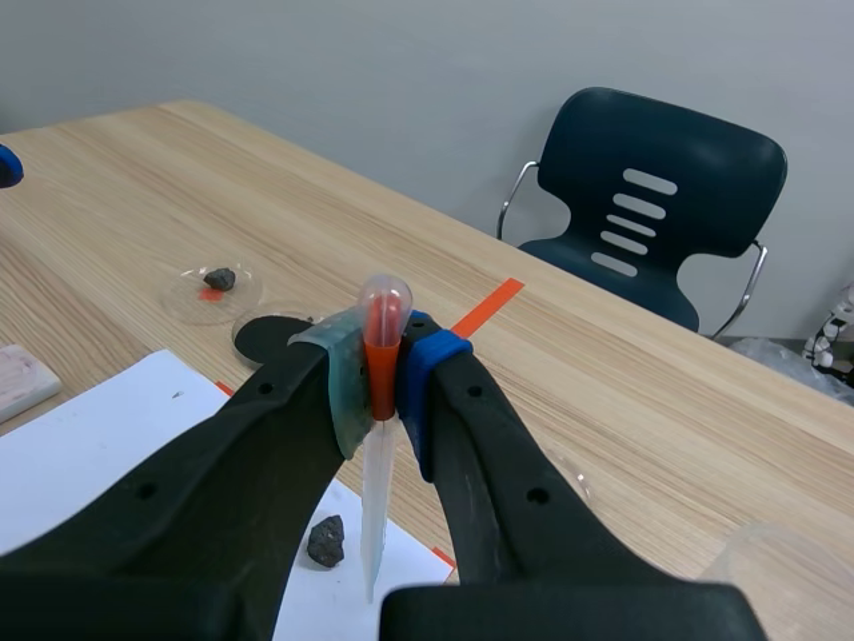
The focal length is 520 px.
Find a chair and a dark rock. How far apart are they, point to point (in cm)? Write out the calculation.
Chair: at (650, 200), depth: about 108.4 cm
Dark rock: at (326, 540), depth: about 32.2 cm
Difference in the image plane: about 64.2 cm
Depth difference = 108.4 - 32.2 = 76.2 cm
Total distance = sqrt(difference in the image plane^2 + depth difference^2) = sqrt(64.2^2 + 76.2^2) = 99.6 cm
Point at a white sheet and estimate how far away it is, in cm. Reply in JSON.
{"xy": [120, 454], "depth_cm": 36.4}
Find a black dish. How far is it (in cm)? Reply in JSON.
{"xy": [263, 337], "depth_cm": 46.7}
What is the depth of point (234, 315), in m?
0.489
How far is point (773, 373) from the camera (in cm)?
53.8
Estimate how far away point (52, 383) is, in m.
0.389
